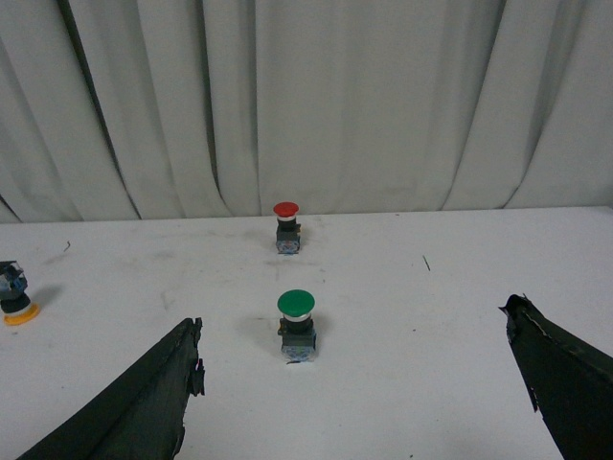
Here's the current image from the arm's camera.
<question>Which is more close to camera, the spot at [424, 239] or the yellow button @ [14, 295]?</question>
<answer>The yellow button @ [14, 295].</answer>
<question>The spot at [259, 41] is how far from the camera?</question>
<answer>Around 51.8 centimeters.</answer>
<question>Find the difference in distance from the camera, the spot at [502, 214] versus the spot at [103, 43].</question>
<answer>Around 15.9 centimeters.</answer>
<question>Which one is deeper in the image, the spot at [7, 318] or the spot at [283, 327]?</question>
<answer>The spot at [7, 318].</answer>
<question>How far does the spot at [496, 142] lie from the point of view of this shot?</question>
<answer>Around 60.5 centimeters.</answer>
